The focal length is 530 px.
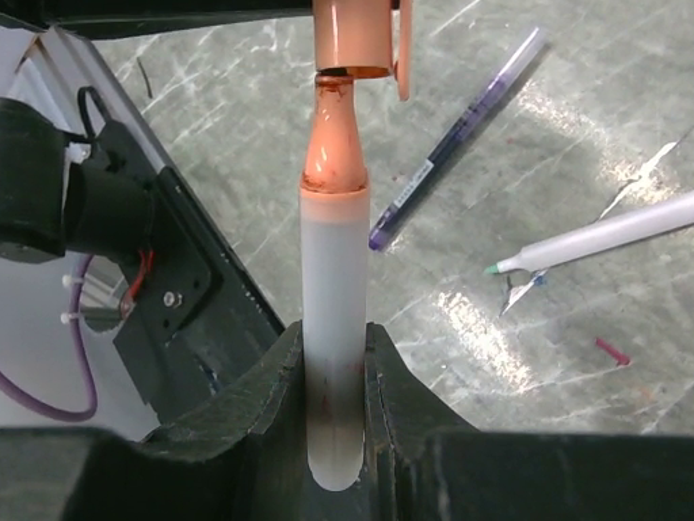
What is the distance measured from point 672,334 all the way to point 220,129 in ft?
1.034

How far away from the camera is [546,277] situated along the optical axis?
0.252 m

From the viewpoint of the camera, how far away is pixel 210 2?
11.3 cm

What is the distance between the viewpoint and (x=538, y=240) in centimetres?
25.7

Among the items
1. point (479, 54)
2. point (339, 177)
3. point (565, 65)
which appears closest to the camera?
point (339, 177)

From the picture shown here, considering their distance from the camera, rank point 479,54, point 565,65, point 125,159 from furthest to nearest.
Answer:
1. point 125,159
2. point 479,54
3. point 565,65

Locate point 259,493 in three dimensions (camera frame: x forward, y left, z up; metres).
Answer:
(0.068, 0.011, -0.030)

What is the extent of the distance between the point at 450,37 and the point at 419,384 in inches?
9.98

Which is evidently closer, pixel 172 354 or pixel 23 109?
pixel 23 109

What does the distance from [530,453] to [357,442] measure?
0.327 feet

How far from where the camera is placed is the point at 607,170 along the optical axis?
0.802 feet

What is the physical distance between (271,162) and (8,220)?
0.518 feet

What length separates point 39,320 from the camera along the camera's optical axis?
1.598 ft

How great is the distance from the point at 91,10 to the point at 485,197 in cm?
20.5

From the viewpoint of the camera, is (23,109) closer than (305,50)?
Yes

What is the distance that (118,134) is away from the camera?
1.471ft

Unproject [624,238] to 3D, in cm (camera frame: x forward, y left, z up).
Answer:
(23.0, -12.2, 1.0)

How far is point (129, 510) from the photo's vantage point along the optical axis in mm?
39

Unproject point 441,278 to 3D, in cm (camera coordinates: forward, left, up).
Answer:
(28.2, -5.0, -1.0)

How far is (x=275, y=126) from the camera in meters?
0.364

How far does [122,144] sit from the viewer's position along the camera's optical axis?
1.454 feet

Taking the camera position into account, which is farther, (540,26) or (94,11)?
(540,26)

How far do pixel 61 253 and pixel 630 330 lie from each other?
1.086 ft
